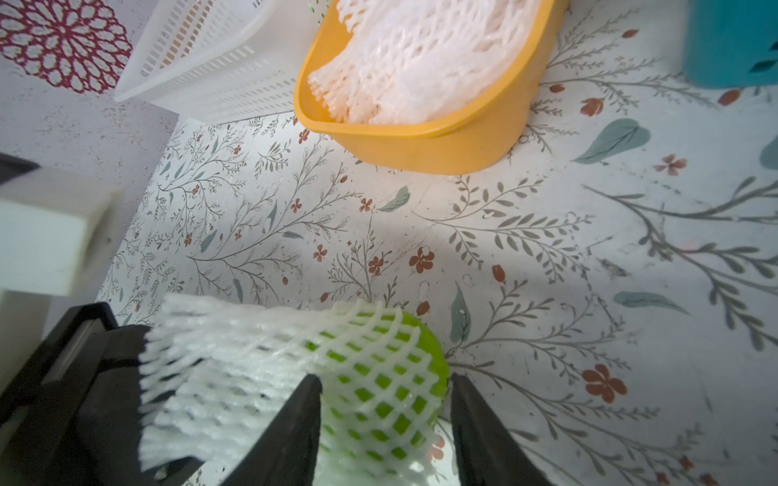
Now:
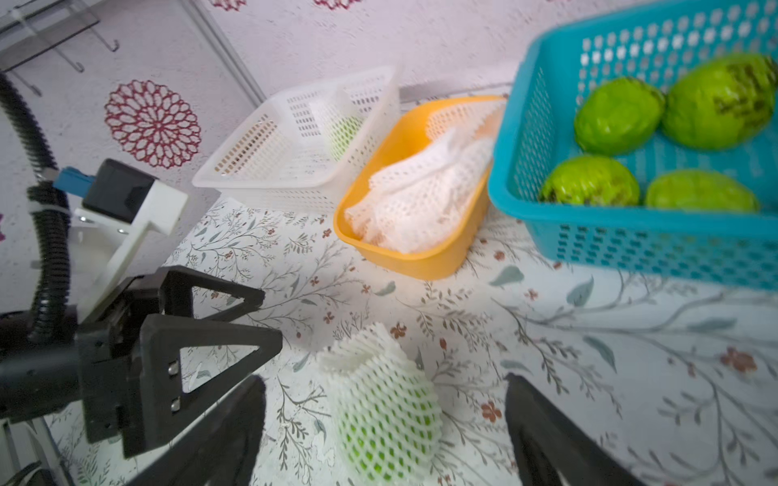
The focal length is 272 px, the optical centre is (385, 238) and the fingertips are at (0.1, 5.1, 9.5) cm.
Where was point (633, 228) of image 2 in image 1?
out of view
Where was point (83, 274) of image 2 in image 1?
out of view
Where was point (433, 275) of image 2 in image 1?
[470, 164]
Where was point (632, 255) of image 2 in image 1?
out of view
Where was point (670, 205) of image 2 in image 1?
out of view
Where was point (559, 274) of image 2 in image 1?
[735, 113]
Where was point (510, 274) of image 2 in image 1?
[619, 137]
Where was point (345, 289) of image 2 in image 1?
[337, 210]
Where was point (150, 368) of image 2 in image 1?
out of view
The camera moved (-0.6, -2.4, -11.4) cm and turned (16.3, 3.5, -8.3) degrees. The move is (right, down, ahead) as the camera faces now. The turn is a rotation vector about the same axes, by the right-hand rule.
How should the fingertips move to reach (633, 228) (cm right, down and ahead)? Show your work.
In image 1: out of view, so can't triangulate
Depth by eye ≈ 15.7 cm
Right of the camera = (x - centre x) × depth / focal length = (633 - 385) × 15.7 / 272 = 14.3 cm
Down from the camera = (y - centre y) × depth / focal length = (228 - 238) × 15.7 / 272 = -0.6 cm
From the fingertips = (right, down, depth) - fingertips = (14.3, -0.6, 15.7) - (0.1, 5.1, 9.5) = (14.2, -5.7, 6.2) cm
Between the fingers? no
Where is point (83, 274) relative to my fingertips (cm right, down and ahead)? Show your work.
In image 1: out of view, so can't triangulate
Depth by eye ≈ 16.1 cm
Right of the camera = (x - centre x) × depth / focal length = (83 - 385) × 16.1 / 272 = -17.9 cm
Down from the camera = (y - centre y) × depth / focal length = (274 - 238) × 16.1 / 272 = 2.1 cm
From the fingertips = (right, down, depth) - fingertips = (-17.9, 2.1, 16.1) - (0.1, 5.1, 9.5) = (-18.0, -3.0, 6.6) cm
Between the fingers? no
